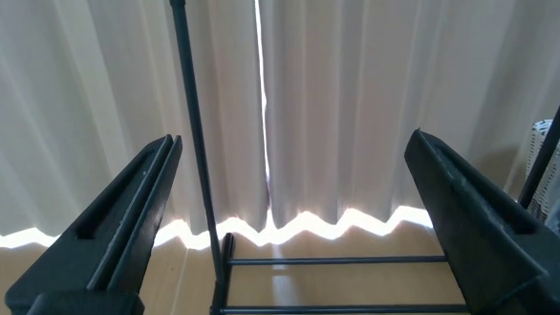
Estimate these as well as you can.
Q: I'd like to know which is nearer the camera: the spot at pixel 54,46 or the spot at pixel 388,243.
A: The spot at pixel 54,46.
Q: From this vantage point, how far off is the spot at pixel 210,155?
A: 96.3 cm.
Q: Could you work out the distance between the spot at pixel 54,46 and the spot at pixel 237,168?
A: 60.7 cm.
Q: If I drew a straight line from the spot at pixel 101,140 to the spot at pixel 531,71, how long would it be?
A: 122.8 cm.
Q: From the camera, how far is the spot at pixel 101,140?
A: 94.7 cm.
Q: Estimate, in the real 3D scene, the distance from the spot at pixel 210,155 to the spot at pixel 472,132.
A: 77.8 cm.
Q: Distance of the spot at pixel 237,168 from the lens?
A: 99.1 cm.
